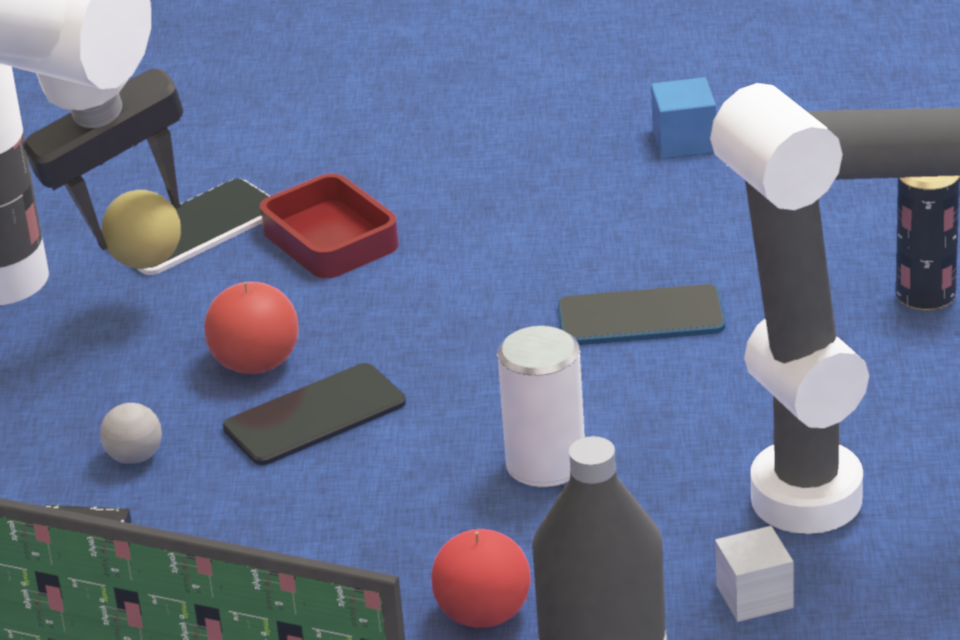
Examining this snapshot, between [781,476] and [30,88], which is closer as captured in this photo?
[781,476]

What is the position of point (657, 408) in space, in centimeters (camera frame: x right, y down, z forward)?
(15.1, 7.5, 247.6)

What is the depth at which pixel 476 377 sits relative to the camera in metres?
2.530

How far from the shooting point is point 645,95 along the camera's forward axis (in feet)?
9.532

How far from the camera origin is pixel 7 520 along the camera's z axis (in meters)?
1.774

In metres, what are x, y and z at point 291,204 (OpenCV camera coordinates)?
(-0.178, -0.109, 2.753)

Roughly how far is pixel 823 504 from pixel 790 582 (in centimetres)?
9.3

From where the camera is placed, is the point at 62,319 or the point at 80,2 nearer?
the point at 80,2

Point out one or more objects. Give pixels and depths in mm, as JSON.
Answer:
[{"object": "can", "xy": [540, 404], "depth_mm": 2343}, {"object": "block", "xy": [754, 573], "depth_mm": 2222}]

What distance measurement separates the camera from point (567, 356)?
7.667ft

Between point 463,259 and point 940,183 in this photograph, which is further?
point 463,259

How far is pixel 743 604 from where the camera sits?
2236 millimetres

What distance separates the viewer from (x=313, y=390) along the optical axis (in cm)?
251.6

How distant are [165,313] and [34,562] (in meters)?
0.871

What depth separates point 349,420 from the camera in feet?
8.128

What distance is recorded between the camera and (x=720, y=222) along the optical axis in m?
2.707

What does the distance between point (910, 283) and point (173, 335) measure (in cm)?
65.6

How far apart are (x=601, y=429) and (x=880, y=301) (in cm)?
30.3
